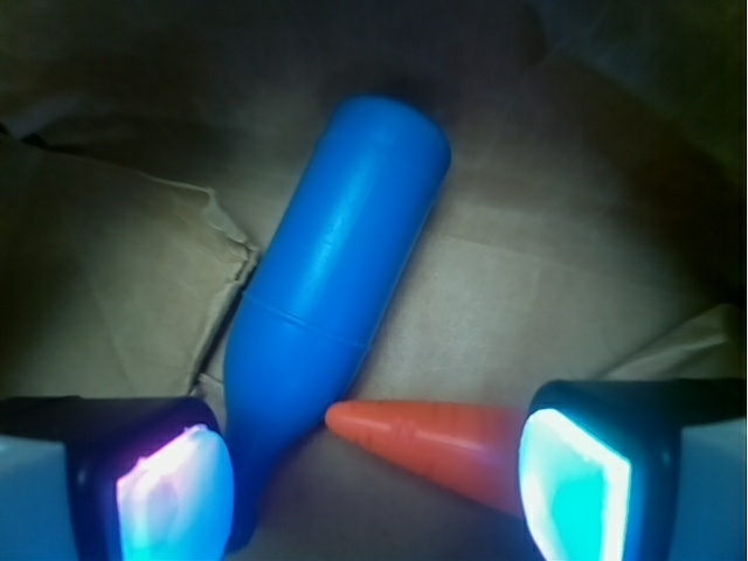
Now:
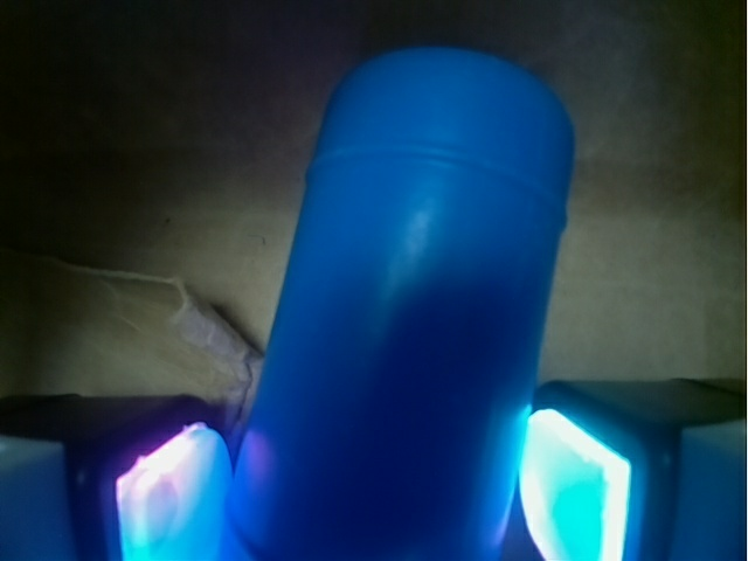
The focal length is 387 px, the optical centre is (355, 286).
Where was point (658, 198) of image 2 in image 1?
[518, 200]
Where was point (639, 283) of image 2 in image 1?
[498, 248]
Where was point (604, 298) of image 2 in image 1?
[474, 254]
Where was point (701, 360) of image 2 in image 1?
[531, 300]
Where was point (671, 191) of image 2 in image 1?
[527, 196]
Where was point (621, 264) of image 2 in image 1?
[488, 236]
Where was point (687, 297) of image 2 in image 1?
[528, 261]
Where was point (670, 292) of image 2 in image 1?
[517, 257]
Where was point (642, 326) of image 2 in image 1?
[495, 273]
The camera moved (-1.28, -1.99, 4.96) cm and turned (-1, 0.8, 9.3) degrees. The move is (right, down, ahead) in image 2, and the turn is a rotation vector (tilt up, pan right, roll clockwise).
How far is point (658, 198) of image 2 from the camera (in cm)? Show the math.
Match in image 1: (518, 200)
Lens distortion: too large to triangulate
Depth by eye ≈ 6.8 cm
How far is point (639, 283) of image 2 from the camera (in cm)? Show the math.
Match in image 1: (498, 248)
Lens distortion: too large to triangulate
Depth by eye ≈ 6.8 cm
